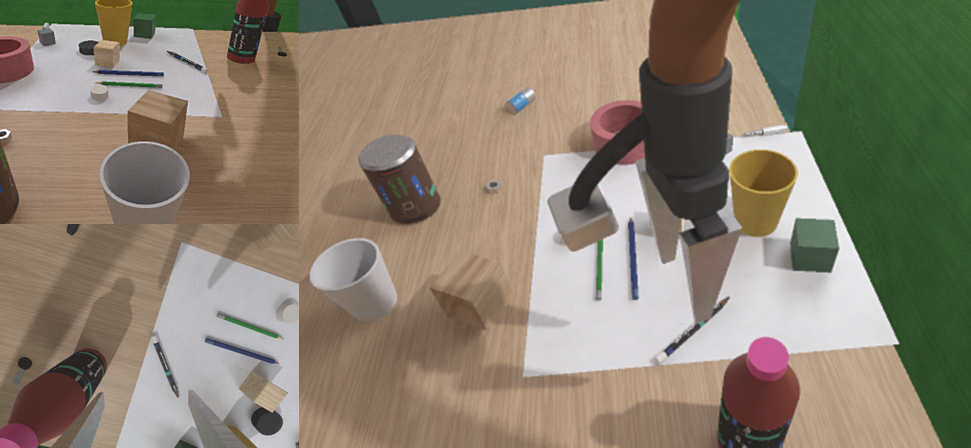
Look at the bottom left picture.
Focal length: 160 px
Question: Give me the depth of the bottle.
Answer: About 5.4 inches

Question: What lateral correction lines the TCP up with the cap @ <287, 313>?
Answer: 8.8 inches right

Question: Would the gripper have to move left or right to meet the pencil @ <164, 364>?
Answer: Right

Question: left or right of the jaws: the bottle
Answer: Left

